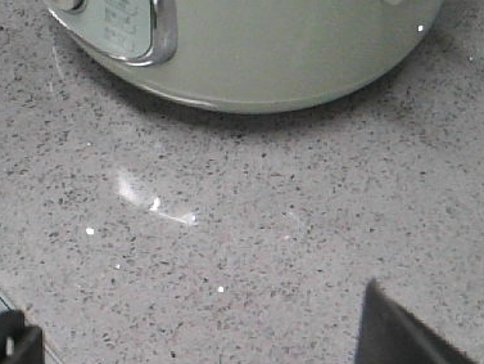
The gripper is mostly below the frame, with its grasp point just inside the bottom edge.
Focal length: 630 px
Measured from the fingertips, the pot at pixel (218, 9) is 0.188 meters away.
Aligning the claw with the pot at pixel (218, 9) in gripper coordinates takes 0.010 meters to the right and 0.043 meters up.
